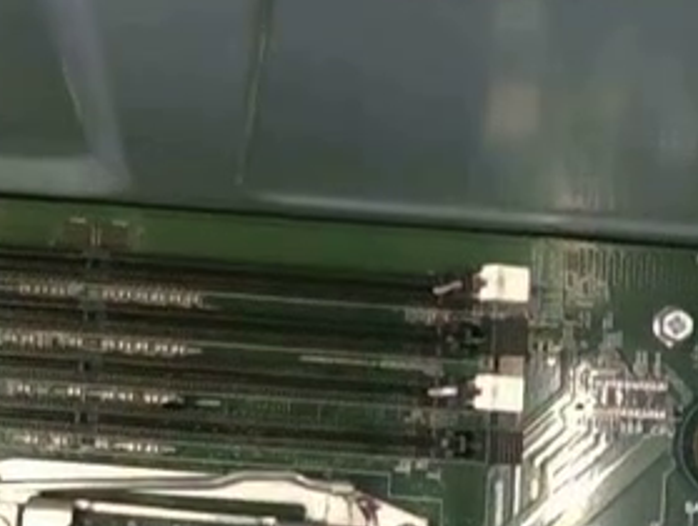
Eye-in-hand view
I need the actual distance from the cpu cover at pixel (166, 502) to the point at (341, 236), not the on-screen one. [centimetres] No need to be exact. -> 6
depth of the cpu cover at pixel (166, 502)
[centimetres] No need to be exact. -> 19
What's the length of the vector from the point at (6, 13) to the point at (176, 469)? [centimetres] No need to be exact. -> 10
